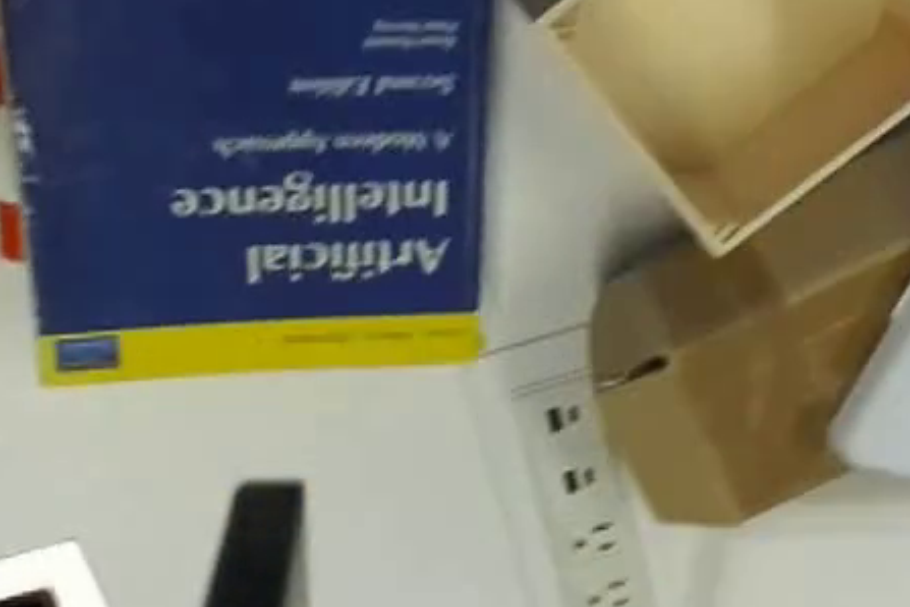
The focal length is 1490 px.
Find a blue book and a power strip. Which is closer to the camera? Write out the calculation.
Blue book: pixel (251, 72), depth ≈ 57.1 cm
Power strip: pixel (595, 530), depth ≈ 75.9 cm
Compare the depths: 57.1 < 75.9
Closer: blue book
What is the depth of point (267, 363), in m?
0.634
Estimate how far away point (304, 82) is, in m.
0.577
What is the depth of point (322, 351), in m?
0.636
